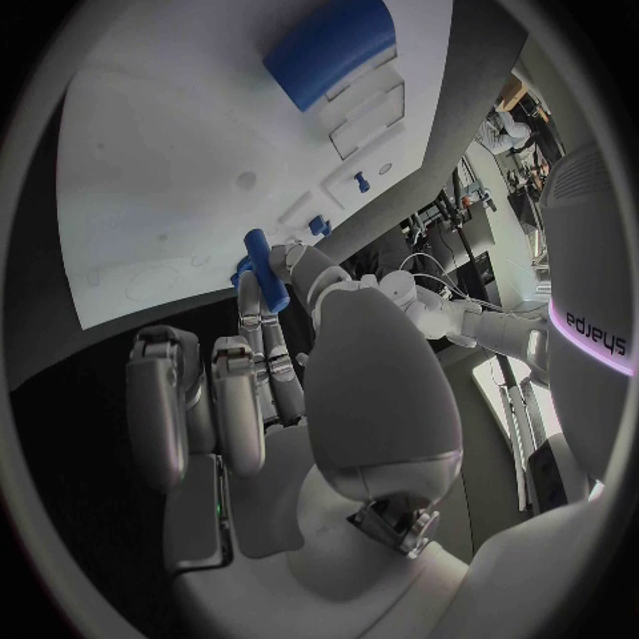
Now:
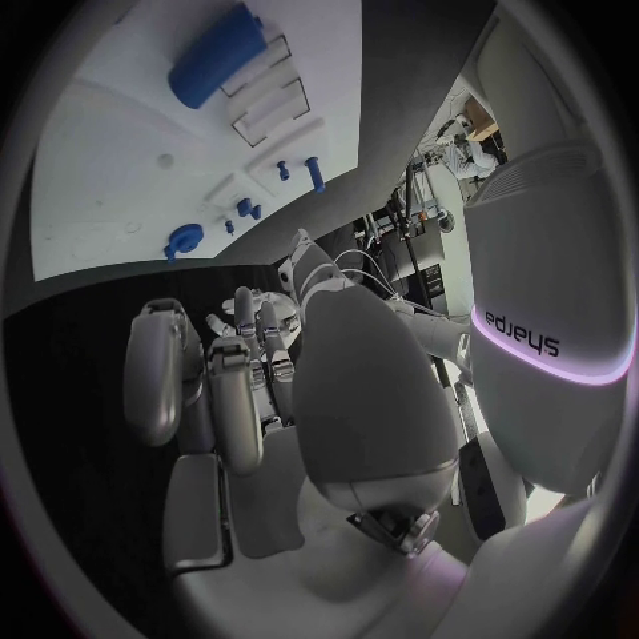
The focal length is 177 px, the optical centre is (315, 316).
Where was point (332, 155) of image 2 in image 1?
[404, 158]
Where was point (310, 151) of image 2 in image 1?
[387, 157]
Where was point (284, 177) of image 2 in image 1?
[364, 189]
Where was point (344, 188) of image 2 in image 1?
[404, 190]
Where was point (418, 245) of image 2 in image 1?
[468, 234]
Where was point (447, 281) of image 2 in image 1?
[497, 267]
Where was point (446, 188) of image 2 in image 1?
[484, 166]
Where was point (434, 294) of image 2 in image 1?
[485, 283]
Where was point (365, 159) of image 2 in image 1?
[428, 157]
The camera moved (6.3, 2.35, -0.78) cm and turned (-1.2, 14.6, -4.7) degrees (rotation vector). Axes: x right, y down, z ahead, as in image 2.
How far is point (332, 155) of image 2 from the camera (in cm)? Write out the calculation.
In image 1: (404, 158)
Lens distortion: too large to triangulate
Depth ≈ 23.7 cm
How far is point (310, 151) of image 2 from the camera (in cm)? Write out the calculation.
In image 1: (387, 157)
Lens distortion: too large to triangulate
Depth ≈ 20.4 cm
